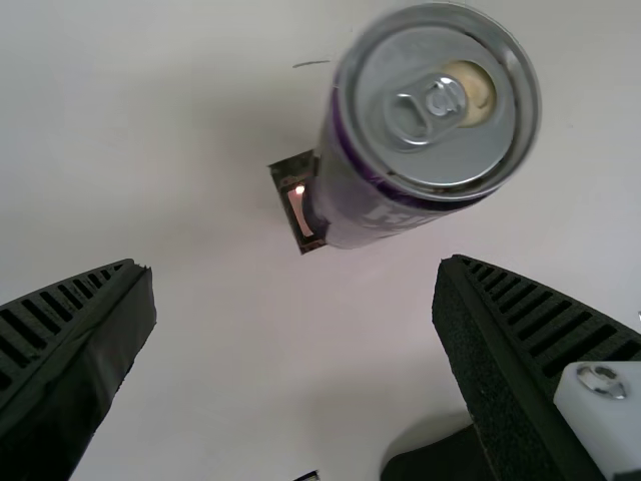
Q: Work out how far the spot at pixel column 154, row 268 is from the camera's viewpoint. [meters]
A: I'd say 0.237 m.
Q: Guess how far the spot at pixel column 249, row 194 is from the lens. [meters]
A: Looks like 0.248 m.
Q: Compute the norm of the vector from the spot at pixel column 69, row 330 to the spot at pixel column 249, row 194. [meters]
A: Around 0.172 m.
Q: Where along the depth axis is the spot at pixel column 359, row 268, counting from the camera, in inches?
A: I'd say 9.9 in.
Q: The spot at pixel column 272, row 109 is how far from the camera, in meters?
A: 0.256 m from the camera.
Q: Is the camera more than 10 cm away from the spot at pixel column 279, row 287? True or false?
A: True.
